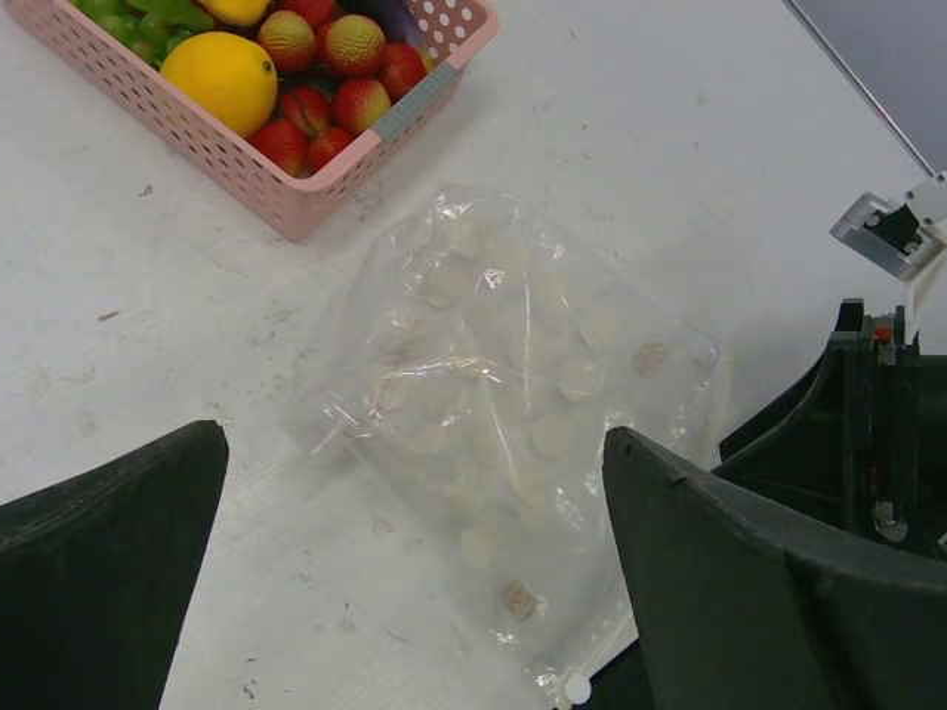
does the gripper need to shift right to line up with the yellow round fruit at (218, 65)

No.

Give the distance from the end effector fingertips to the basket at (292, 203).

The gap is 273 mm.

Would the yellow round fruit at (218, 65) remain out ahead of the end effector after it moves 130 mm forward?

Yes.

